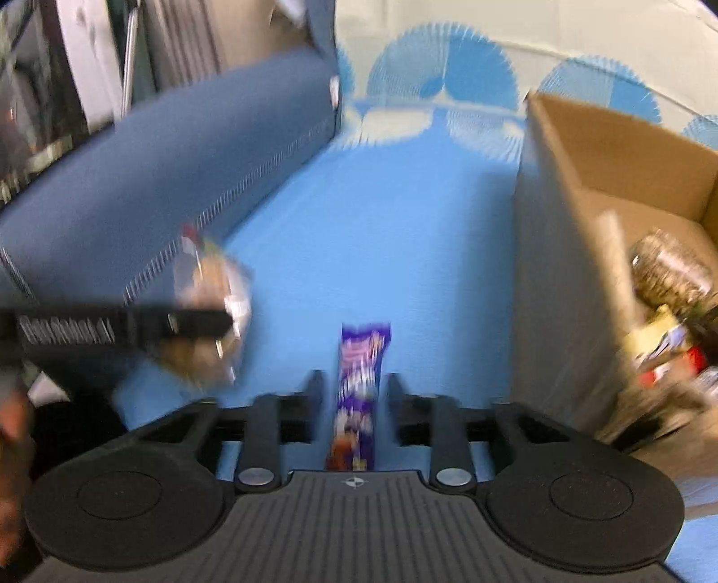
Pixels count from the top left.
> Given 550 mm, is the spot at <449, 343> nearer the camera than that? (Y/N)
Y.
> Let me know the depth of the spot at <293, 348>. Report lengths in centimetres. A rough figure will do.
24 cm.
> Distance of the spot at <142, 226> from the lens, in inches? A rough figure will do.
10 in.
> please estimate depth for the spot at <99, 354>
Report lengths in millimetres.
98 mm.
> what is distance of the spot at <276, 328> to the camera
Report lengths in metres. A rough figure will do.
0.26 m.
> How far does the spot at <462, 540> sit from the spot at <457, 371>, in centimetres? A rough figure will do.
19 cm.
